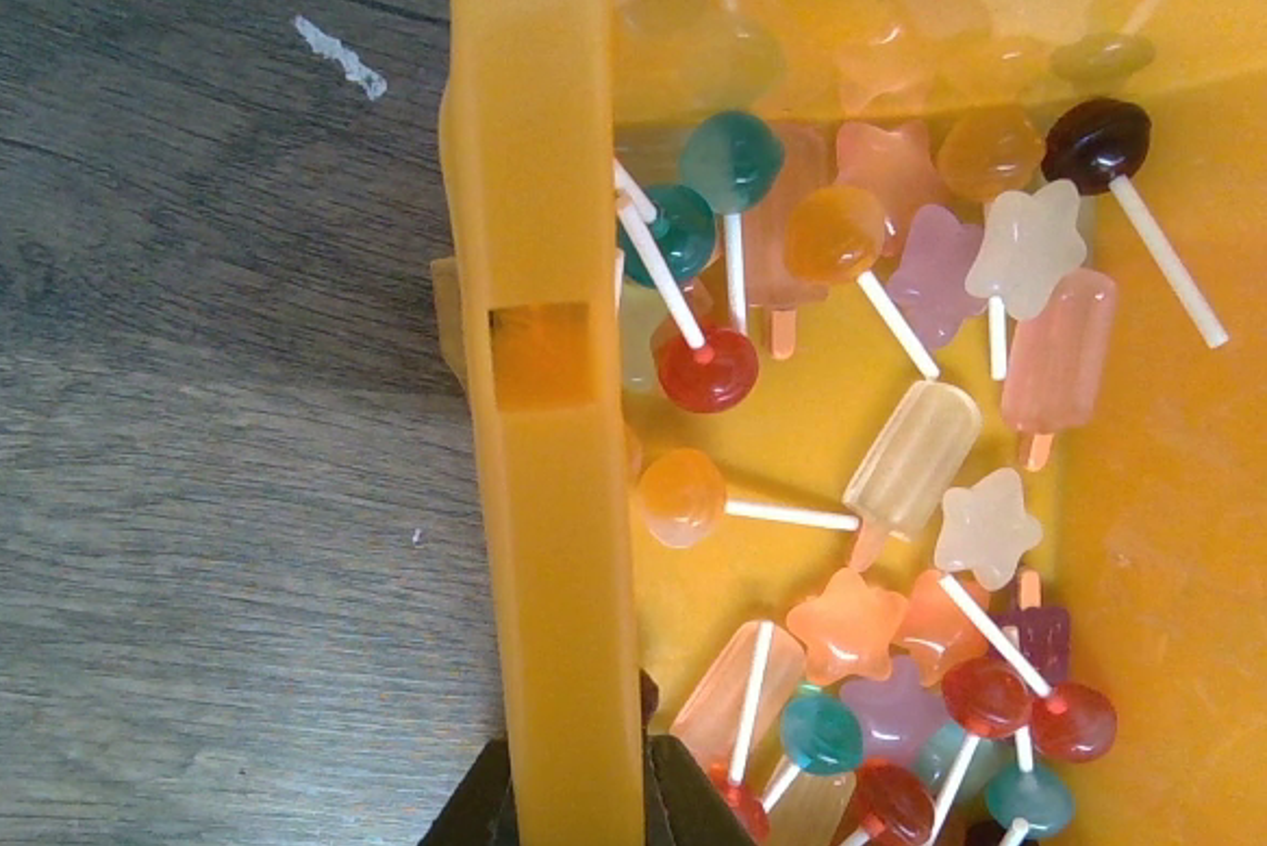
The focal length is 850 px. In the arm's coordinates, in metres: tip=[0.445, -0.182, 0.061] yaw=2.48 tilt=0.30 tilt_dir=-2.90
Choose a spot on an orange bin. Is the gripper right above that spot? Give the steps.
Orange bin: at (1148, 501)
Going straight down, the gripper lands at: (585, 785)
Error right in the picture: about 0.099 m
Error up in the picture: about 0.021 m
Picture right, in the arm's axes = (cos(yaw), sin(yaw)) = (cos(2.48), sin(2.48)) = (-0.789, 0.614)
Picture up, in the arm's axes = (-sin(yaw), cos(yaw)) = (-0.614, -0.789)
Move = error right * picture right + error up * picture up = 0.099 * (-0.789, 0.614) + 0.021 * (-0.614, -0.789) = (-0.091, 0.044) m
New position = tip + move = (0.445, -0.182) + (-0.091, 0.044) = (0.354, -0.138) m
Distance to move = sqrt((-0.091)^2 + 0.044^2) = 0.101 m
Lined up (within 0.02 m)? 0.101 >= 0.02, so no
